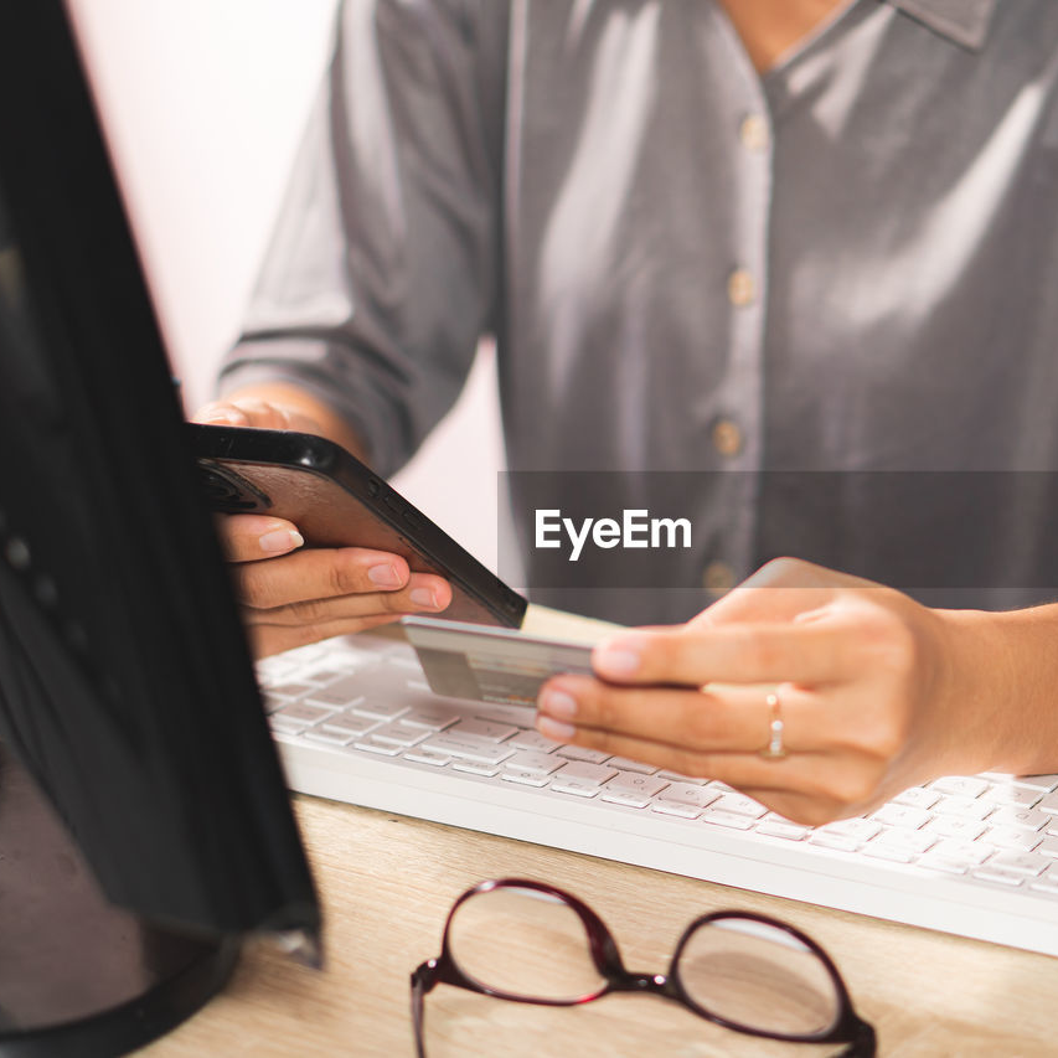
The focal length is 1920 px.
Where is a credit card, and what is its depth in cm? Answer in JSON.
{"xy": [490, 660], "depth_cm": 54.7}
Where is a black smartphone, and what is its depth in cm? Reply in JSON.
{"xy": [342, 509], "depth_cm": 53.0}
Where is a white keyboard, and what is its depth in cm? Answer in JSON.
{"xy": [726, 837], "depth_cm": 51.6}
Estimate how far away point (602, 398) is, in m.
0.959
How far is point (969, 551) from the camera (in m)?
0.938
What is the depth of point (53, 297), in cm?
34.4
